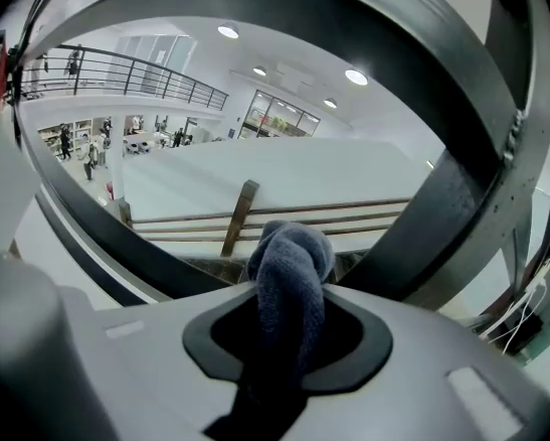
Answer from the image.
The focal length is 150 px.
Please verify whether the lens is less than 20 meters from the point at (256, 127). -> yes
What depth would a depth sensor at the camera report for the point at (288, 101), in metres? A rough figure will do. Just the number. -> 5.8
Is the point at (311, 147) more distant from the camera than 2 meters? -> no
